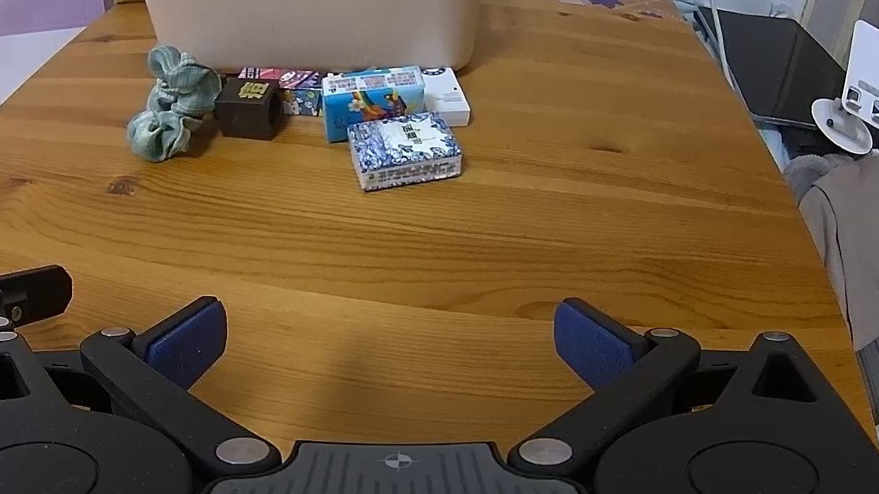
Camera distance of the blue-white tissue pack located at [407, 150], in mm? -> Approximately 317 mm
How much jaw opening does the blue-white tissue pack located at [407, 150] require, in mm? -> Approximately 67 mm
